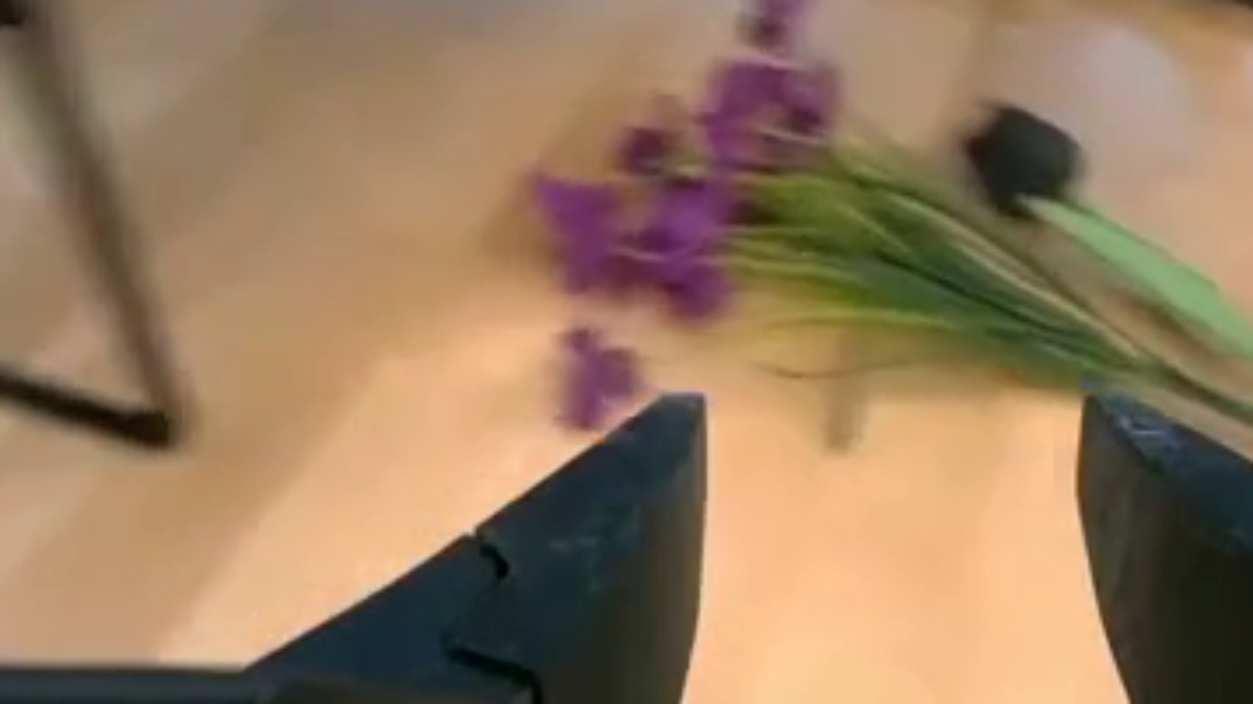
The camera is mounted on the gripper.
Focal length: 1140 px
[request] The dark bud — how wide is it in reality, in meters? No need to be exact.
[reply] The dark bud: about 0.04 metres.
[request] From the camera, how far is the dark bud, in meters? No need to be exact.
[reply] 0.41 metres, roughly.
